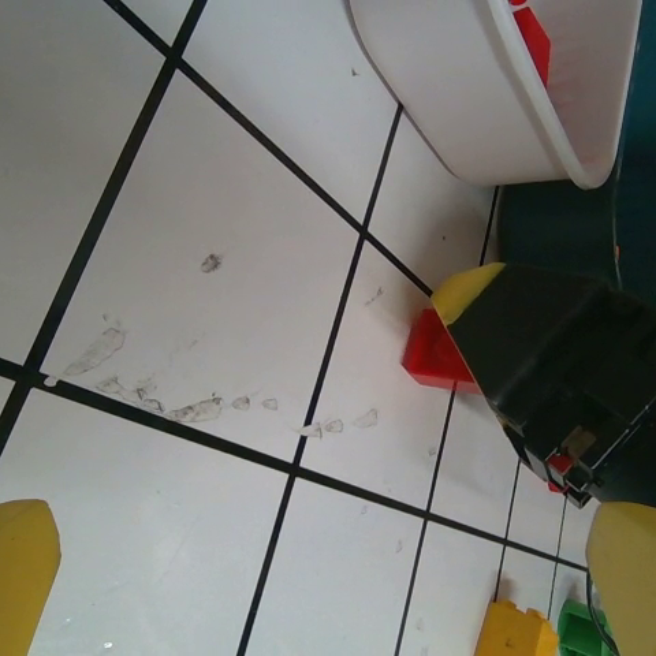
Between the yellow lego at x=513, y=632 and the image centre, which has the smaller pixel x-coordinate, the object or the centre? The centre
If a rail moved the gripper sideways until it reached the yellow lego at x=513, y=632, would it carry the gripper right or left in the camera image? Right
